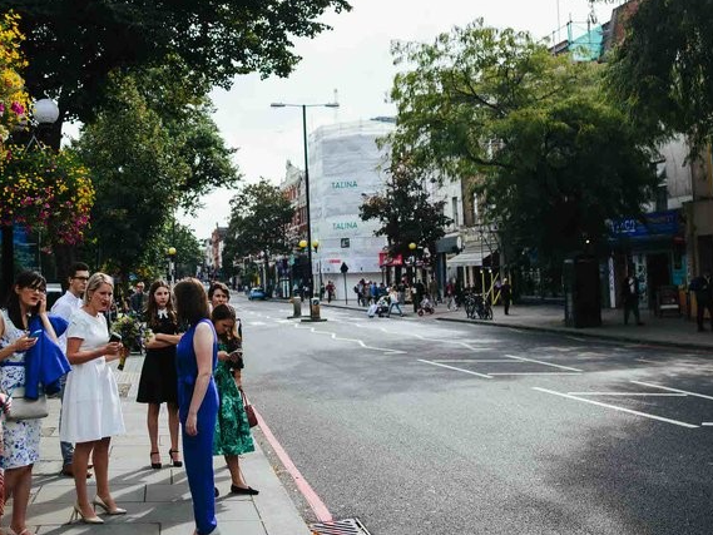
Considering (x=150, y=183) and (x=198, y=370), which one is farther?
(x=150, y=183)

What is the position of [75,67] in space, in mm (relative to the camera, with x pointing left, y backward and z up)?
(4523, -12637, 3234)

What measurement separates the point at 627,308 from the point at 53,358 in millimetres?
25180

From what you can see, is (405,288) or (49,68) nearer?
(49,68)

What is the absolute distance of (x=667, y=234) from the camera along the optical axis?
110 ft

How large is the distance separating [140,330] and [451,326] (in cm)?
2235

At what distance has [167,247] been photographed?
1426 inches

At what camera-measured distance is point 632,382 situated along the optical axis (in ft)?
46.7

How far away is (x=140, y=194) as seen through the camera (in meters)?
27.7

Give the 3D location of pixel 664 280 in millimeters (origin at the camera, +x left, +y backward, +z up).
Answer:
(-12819, -35408, -488)

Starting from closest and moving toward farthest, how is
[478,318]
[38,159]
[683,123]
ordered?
[38,159] → [683,123] → [478,318]

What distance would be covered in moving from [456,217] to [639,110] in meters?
36.5

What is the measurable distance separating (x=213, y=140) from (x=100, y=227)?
541 inches

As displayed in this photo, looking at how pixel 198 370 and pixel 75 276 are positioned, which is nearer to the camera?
pixel 198 370

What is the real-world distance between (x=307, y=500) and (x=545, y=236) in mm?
24207

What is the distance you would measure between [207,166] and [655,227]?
21.1 m

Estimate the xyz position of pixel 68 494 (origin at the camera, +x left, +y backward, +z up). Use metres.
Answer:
(2.53, -6.98, -1.99)

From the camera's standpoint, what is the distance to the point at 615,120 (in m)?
28.1

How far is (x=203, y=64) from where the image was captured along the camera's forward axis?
15627 millimetres

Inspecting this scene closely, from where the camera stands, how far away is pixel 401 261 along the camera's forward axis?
176ft

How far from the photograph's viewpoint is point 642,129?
27375mm

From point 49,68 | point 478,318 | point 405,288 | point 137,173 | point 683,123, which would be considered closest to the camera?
point 49,68

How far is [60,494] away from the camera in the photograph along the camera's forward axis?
6.99 metres
